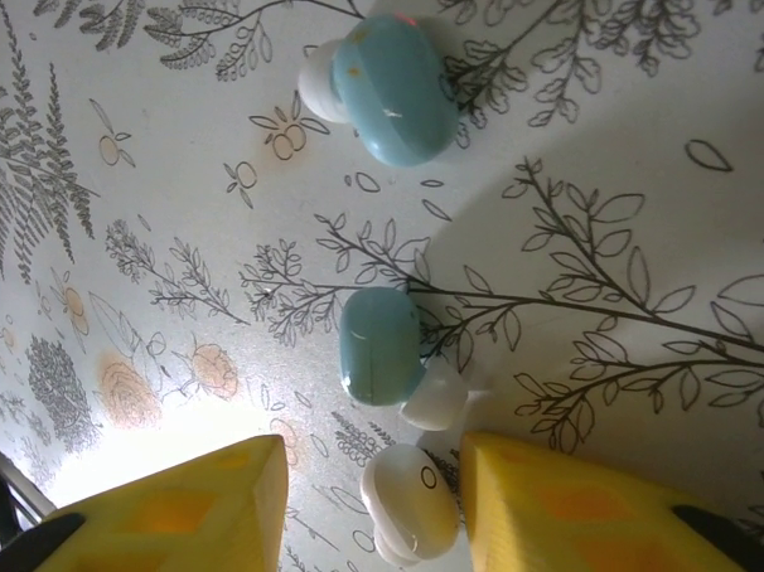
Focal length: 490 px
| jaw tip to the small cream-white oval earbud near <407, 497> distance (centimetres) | 0.9 |
